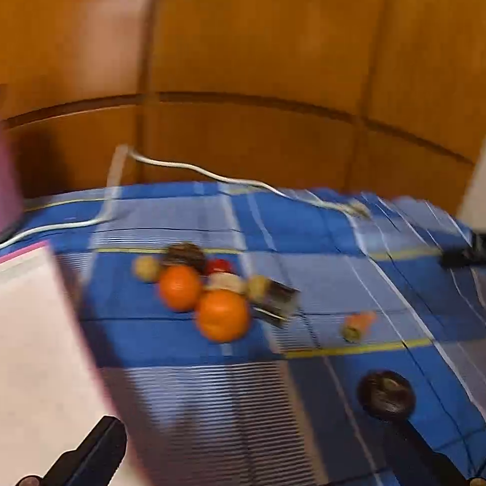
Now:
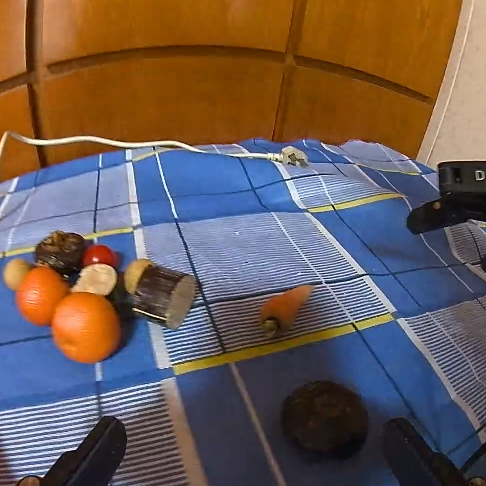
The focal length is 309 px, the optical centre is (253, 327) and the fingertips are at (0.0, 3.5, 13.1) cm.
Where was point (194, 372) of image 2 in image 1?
[298, 358]
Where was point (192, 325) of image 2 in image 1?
[294, 327]
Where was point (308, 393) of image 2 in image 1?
[378, 376]
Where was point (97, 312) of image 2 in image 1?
[239, 305]
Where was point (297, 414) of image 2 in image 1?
[370, 390]
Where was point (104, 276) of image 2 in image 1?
[235, 282]
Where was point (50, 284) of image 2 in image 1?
[193, 280]
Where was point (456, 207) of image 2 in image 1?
[484, 263]
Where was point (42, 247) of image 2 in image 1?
[172, 251]
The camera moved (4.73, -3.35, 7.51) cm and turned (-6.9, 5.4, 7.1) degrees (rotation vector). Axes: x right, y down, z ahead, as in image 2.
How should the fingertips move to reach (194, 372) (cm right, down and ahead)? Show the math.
Same point in image 1: (298, 358)
Lens distortion: small
Without the rotation = (298, 358) rotated by (6.9, -5.4, -7.1) degrees = (270, 317)
Shift in x = 270 - 194 = 76 px
Pixels from centre = 270 - 253 = 17 px
Depth = (focal length × move right - pixels from centre × move ahead) / shift = (309 × 4.73 - 17 × 7.51) / 76 = (1461.57 - 127.67) / 76 = 1333.9 / 76 = 17.6 cm
Right of the camera = (x - centre x) × depth / focal length = (194 - 253) × 17.6 / 309 = -3.4 cm
Down from the camera = (y - centre y) × depth / focal length = (372 - 327) × 17.6 / 309 = 2.6 cm
Offset = (right, down, depth) - fingertips = (-3.4, 2.6, 17.6) - (0.0, 3.5, 13.1) = (-3.4, -0.9, 4.5) cm
Would closing now pinch that exact spot? no
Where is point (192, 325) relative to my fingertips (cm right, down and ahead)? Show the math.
Same point in image 1: (294, 327)
Lens distortion: small
Without the rotation = (294, 327) rotated by (6.9, -5.4, -7.1) degrees = (262, 287)
Shift in x = 262 - 192 = 70 px
Pixels from centre = 262 - 253 = 9 px
Depth = (focal length × move right - pixels from centre × move ahead) / shift = (309 × 4.73 - 9 × 7.51) / 70 = (1461.57 - 67.59) / 70 = 1393.98 / 70 = 19.9 cm
Right of the camera = (x - centre x) × depth / focal length = (192 - 253) × 19.9 / 309 = -3.9 cm
Down from the camera = (y - centre y) × depth / focal length = (325 - 327) × 19.9 / 309 = -0.1 cm
Offset = (right, down, depth) - fingertips = (-3.9, -0.1, 19.9) - (0.0, 3.5, 13.1) = (-3.9, -3.6, 6.8) cm
Would closing now pinch that exact spot? no
